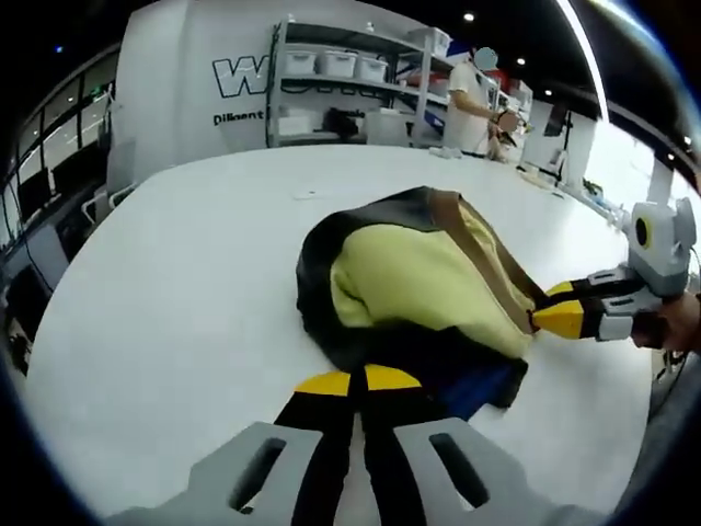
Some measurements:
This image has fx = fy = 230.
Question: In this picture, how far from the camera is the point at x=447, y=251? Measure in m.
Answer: 0.124 m

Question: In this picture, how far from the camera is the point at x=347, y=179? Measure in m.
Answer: 0.456 m

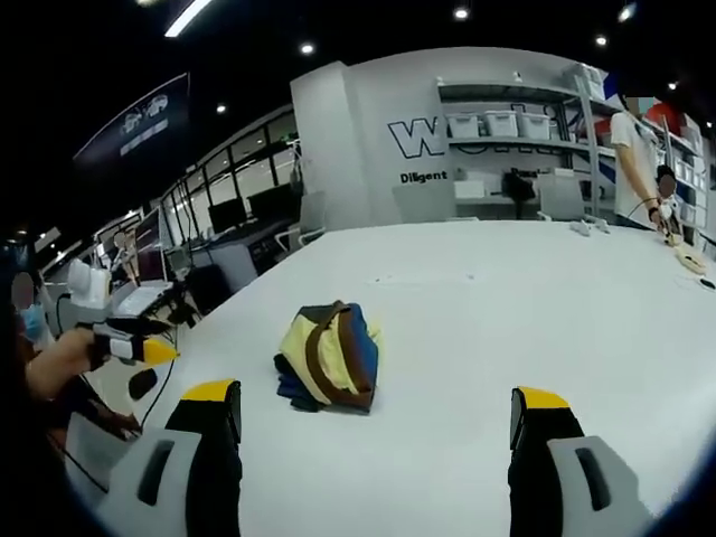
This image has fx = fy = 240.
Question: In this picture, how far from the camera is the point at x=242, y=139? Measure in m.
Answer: 3.177 m

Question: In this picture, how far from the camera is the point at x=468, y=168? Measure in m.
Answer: 2.240 m

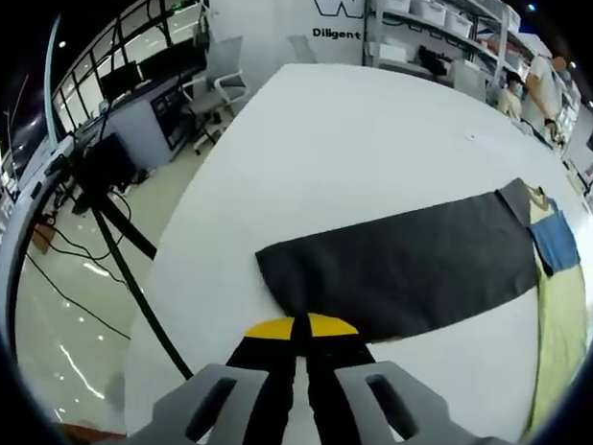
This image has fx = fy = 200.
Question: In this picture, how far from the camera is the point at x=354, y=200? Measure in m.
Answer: 0.187 m

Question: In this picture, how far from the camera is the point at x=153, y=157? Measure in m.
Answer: 1.496 m

